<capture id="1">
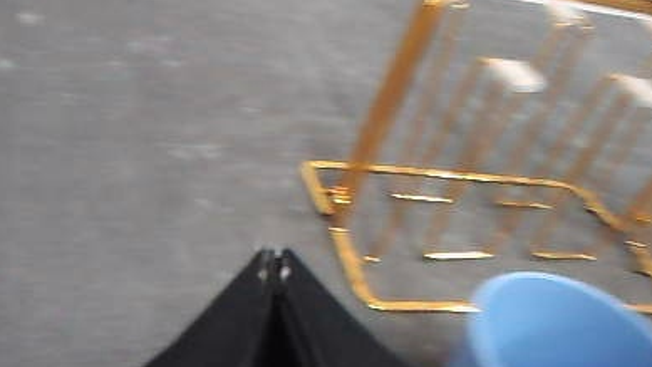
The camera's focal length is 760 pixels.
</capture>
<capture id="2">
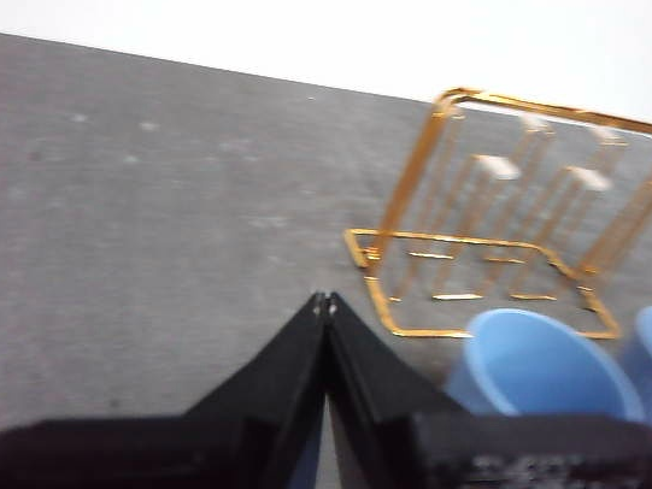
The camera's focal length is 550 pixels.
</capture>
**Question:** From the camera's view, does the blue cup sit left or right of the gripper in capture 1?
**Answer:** right

